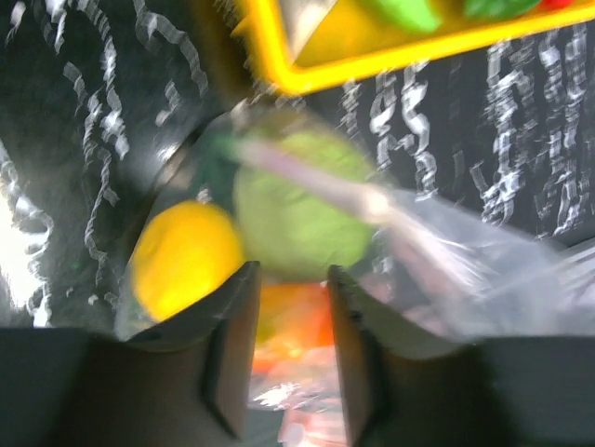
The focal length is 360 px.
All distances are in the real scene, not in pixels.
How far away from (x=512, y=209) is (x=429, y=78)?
0.691ft

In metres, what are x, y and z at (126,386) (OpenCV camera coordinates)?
(-0.021, 0.019, 0.044)

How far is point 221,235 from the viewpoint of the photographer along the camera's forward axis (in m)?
0.211

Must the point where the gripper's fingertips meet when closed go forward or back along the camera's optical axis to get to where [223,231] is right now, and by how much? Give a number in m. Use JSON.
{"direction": "forward", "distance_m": 0.065}

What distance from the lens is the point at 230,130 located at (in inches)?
10.66

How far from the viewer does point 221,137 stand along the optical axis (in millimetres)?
269

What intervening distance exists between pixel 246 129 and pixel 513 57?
32.7 centimetres

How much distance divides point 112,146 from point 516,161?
436mm

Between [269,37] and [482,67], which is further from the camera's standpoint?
[482,67]

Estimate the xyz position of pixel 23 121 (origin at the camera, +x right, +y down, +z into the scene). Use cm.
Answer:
(-16.4, -6.3, 21.3)

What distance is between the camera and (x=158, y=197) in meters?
0.256

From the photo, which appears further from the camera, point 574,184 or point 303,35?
point 574,184

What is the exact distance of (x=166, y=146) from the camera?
0.253m

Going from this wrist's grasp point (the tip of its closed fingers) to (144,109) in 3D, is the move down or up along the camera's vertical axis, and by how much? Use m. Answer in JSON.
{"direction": "up", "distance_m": 0.098}

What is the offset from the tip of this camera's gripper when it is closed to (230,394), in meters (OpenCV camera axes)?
(-0.015, 0.023, -0.058)

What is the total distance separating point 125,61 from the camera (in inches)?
9.12

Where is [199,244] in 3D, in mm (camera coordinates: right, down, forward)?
(-55, 10, 201)

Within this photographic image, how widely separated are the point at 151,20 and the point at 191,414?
9.88 inches

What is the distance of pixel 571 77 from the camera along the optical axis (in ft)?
1.498

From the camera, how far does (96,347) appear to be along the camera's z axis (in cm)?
3.7

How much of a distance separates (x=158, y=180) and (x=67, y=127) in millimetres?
62

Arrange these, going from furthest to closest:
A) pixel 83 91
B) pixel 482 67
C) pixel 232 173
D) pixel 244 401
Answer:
1. pixel 482 67
2. pixel 232 173
3. pixel 83 91
4. pixel 244 401

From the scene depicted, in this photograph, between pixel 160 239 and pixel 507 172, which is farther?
pixel 507 172

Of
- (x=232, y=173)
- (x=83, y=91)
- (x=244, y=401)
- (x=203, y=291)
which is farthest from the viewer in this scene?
(x=232, y=173)

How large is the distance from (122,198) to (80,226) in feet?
0.104

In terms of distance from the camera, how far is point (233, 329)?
0.094m

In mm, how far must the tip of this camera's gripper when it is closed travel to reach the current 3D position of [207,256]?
70
